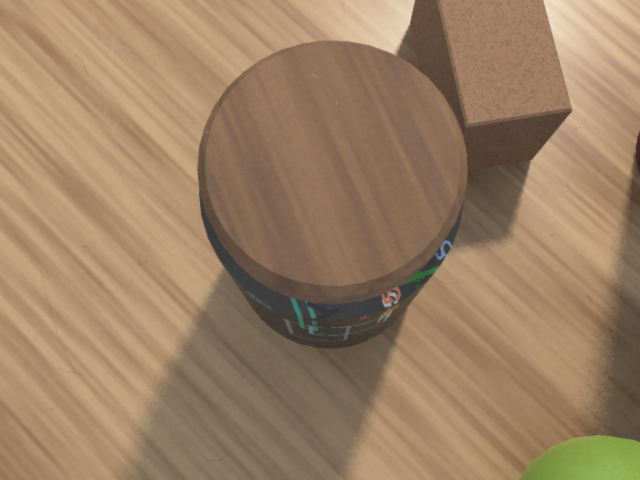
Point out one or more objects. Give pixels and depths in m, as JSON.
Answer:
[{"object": "box", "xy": [494, 74], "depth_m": 0.229}]

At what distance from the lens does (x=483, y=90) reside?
0.227 m

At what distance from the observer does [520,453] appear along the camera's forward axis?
24.7 cm

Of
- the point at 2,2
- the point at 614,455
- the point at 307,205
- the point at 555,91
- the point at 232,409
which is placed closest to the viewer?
the point at 307,205

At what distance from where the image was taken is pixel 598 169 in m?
0.271

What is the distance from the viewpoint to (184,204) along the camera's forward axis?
0.268 m

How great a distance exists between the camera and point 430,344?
0.840ft

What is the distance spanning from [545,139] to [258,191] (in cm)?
13.2

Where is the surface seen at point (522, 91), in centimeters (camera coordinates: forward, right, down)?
(22.7, 6.4, -4.7)

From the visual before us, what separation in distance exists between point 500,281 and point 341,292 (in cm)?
12.3

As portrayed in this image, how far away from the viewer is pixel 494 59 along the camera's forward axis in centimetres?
23.0

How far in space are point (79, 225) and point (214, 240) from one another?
11.2 centimetres

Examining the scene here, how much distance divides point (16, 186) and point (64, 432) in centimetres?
9.2

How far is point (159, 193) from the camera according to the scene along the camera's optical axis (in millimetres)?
269

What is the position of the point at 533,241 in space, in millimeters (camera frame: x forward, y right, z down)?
(264, 78, 1)

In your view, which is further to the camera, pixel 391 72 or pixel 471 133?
pixel 471 133

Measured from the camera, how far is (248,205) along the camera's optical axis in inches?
6.19

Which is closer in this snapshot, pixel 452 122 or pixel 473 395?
pixel 452 122
